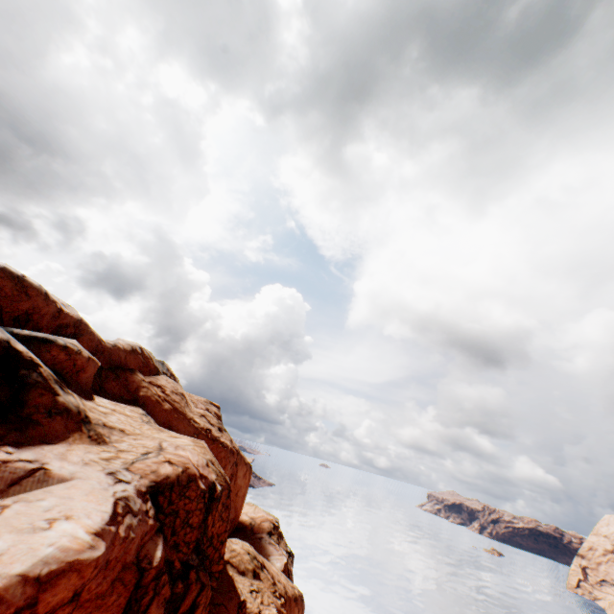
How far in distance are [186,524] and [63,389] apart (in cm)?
1024

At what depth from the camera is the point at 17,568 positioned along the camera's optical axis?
9.03 m

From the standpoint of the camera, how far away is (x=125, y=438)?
18656mm

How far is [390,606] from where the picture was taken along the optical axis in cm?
6203

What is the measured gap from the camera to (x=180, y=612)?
46.0ft

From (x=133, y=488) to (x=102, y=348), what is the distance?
15897mm

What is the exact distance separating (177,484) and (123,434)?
5.43 m

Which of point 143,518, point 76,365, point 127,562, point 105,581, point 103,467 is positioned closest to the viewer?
point 105,581

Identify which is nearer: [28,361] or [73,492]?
[73,492]

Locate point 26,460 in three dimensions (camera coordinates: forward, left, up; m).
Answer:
(13.12, 12.00, -6.54)

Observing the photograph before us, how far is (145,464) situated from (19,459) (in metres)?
5.35

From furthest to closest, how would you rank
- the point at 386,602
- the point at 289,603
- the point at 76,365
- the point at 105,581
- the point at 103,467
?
the point at 386,602
the point at 289,603
the point at 76,365
the point at 103,467
the point at 105,581

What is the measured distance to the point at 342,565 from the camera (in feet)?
253

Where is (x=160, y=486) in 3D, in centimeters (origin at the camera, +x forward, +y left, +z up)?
(1569, 748, -919)

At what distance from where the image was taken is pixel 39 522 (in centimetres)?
1082

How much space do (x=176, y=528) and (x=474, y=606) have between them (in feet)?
311

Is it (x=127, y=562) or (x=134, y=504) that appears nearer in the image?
(x=127, y=562)

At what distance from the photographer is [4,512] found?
11031 mm

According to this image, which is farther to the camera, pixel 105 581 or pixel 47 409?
pixel 47 409

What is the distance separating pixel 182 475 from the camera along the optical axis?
55.6ft

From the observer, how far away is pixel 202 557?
15.4 m

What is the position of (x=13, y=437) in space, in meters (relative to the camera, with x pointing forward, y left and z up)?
(13.93, 13.30, -5.94)

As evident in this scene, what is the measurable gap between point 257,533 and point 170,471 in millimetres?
28996
